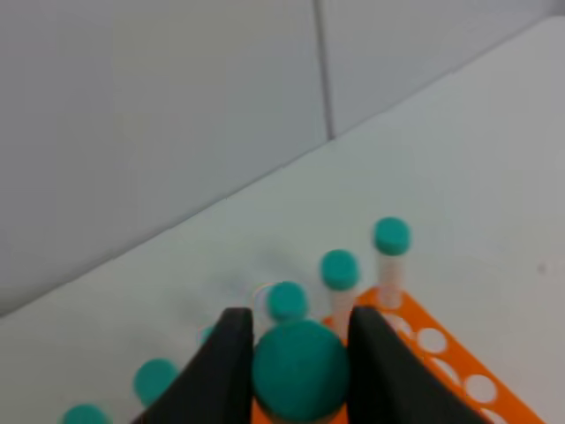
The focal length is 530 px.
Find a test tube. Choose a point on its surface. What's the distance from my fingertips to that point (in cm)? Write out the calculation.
Where the fingertips would meet: pixel (302, 345), depth ≈ 12.4 cm
Test tube: pixel (300, 372), depth ≈ 10.8 cm
Ahead = object depth − fingertip depth = 10.8 − 12.4 = -1.6 cm
Right of the fingertips ≈ -0.1 cm
Down from the fingertips ≈ 0.1 cm
Total distance = √(ahead² + right² + down²) = √((-1.6)² + (-0.1)² + 0.1²) = 1.6 cm
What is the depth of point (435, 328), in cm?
31.4
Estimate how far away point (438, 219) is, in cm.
45.4
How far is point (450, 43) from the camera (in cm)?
58.0
